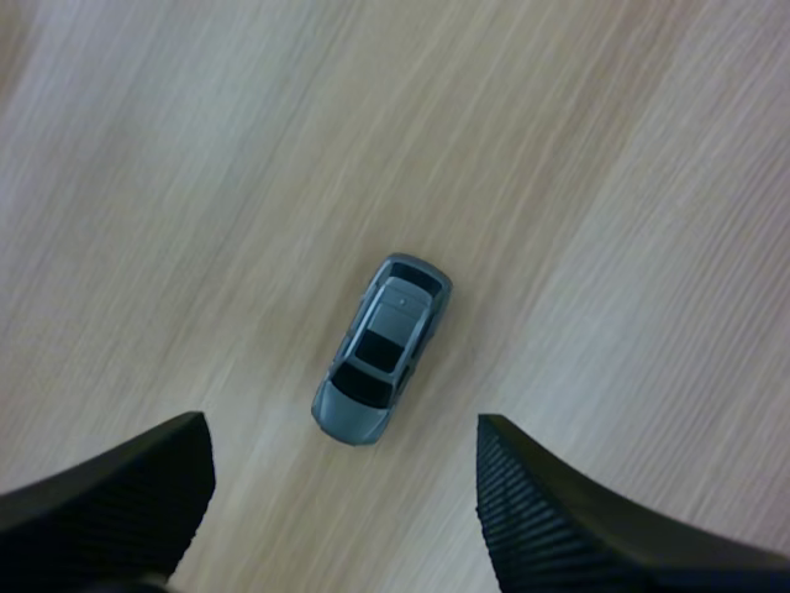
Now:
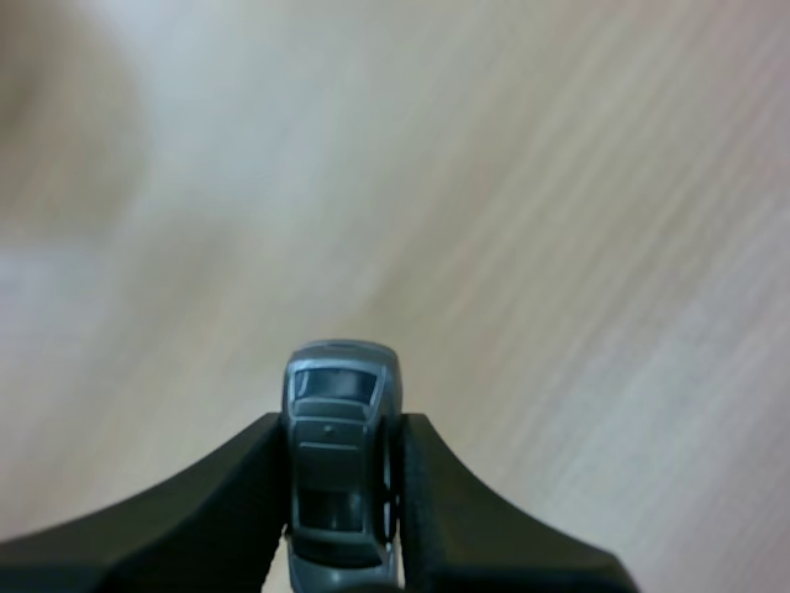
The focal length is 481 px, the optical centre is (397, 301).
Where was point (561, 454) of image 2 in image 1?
[539, 261]
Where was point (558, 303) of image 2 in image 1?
[521, 98]
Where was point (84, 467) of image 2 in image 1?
[16, 355]
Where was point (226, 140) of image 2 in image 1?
out of view
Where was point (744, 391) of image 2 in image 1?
[712, 172]
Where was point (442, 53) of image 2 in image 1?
out of view
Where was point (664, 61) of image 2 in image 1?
out of view
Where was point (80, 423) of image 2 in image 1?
[2, 305]
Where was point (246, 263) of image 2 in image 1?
[173, 91]
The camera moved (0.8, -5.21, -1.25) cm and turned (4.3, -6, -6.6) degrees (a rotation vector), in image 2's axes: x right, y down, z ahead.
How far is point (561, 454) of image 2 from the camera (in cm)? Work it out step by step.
Match in image 1: (539, 261)
Lens distortion: small
With the camera's turn undone = (539, 261) rotated by (-4.3, 6, 6.6) degrees = (597, 316)
Disparity in y = 316 − 454 = -138 px
Pixels from centre = 316 − 301 = 15 px
Depth = (focal length × move down − pixels from centre × move ahead) / disparity = (481 × (-5.21) − 15 × (-1.25)) / (-138) = (-2506.01 − (-18.75)) / (-138) = -2487.26 / (-138) = 18.0 cm
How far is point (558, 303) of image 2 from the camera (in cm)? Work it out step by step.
Match in image 1: (521, 98)
Lens distortion: small
With the camera's turn undone = (521, 98) rotated by (-4.3, 6, 6.6) degrees = (593, 151)
Disparity in y = 151 − 303 = -152 px
Pixels from centre = 151 − 301 = -150 px
Depth = (focal length × move down − pixels from centre × move ahead) / disparity = (481 × (-5.21) − (-150) × (-1.25)) / (-152) = (-2506.01 − 187.5) / (-152) = -2693.51 / (-152) = 17.7 cm
